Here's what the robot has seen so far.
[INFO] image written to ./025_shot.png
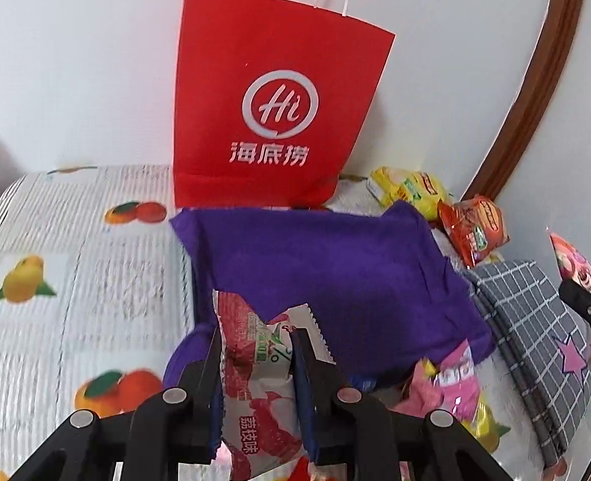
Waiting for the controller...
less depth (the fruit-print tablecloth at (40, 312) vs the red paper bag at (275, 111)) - the fruit-print tablecloth
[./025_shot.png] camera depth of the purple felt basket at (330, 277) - 35.8 centimeters
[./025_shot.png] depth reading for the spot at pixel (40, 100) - 29.2 centimeters
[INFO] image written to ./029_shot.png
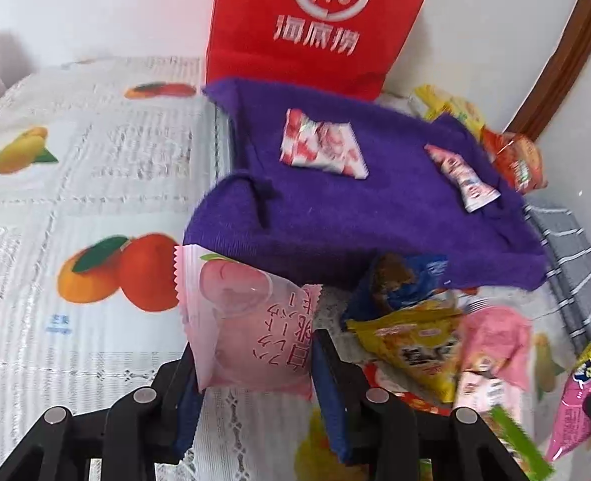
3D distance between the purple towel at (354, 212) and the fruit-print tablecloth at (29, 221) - 25.0 centimeters
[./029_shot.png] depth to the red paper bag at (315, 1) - 24.8 centimeters
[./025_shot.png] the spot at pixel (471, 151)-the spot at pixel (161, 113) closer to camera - the spot at pixel (161, 113)
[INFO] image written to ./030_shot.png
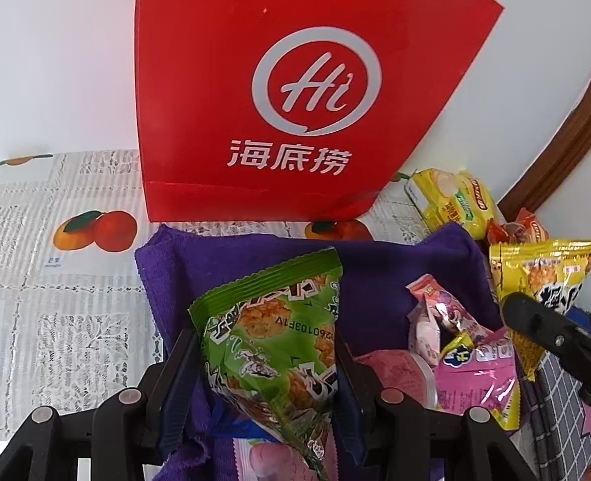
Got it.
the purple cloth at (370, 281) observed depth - 28.6 centimeters
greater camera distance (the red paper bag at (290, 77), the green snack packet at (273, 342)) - the red paper bag
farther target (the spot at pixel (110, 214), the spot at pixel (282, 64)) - the spot at pixel (110, 214)
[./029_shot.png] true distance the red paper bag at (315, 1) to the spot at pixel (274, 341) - 31.8 centimeters
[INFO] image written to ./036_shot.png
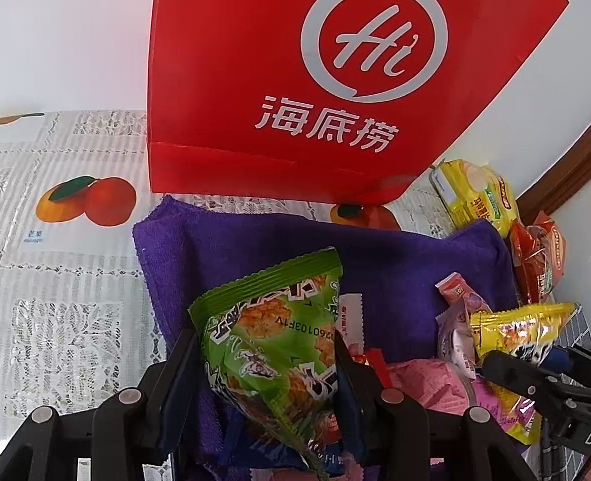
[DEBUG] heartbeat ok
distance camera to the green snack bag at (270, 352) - 8.9 centimeters
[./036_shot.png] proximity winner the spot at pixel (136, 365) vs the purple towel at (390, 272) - the spot at pixel (136, 365)
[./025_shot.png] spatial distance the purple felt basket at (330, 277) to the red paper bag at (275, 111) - 19.7 centimeters
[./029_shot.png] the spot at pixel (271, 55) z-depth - 30.1 centimeters
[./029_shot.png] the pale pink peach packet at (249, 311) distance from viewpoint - 11.1 centimeters
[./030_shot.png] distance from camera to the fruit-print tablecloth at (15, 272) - 18.2 centimeters
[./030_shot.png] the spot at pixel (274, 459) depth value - 15.3 centimeters
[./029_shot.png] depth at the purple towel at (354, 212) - 24.5 centimeters
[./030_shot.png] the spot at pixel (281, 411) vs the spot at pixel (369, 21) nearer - the spot at pixel (281, 411)
